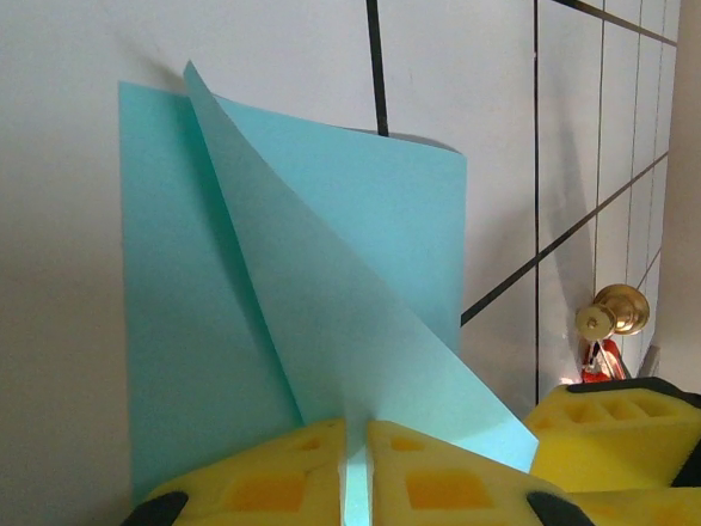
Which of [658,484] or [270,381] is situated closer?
[270,381]

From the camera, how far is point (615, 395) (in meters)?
0.15

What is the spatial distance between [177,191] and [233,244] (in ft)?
0.04

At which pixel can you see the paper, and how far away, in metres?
[325, 256], 0.083 metres

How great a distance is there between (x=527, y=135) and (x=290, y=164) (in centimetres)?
12.0

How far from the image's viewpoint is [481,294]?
0.511 feet

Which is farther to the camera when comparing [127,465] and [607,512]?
[607,512]

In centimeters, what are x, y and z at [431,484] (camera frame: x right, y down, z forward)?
(1.2, 3.4, 7.1)

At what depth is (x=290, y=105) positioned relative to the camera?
85 mm

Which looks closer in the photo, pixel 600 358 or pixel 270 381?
pixel 270 381

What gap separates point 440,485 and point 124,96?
72mm

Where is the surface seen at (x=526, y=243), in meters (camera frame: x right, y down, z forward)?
(0.068, -0.008, 0.183)

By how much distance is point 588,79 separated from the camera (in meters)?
0.23

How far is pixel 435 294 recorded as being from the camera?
0.13 metres

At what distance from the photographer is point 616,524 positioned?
0.11 meters

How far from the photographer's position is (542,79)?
0.18 m

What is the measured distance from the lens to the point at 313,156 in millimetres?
90

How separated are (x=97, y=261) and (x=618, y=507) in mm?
122
